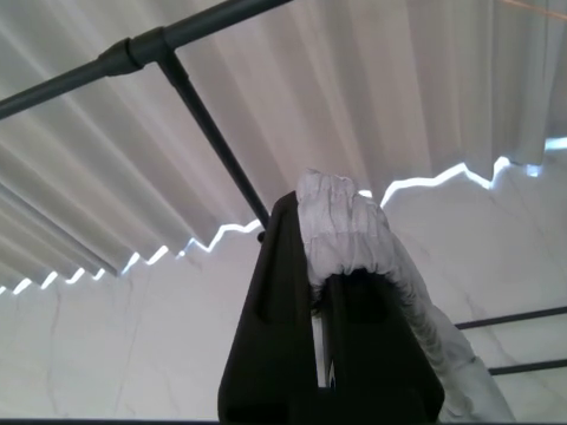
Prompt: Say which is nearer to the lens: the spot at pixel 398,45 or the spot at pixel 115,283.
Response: spot at pixel 398,45

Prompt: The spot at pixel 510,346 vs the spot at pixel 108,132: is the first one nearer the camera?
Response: Yes.

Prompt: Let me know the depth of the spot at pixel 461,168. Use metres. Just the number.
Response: 1.52

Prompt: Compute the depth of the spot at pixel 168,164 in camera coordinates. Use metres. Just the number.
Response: 1.51

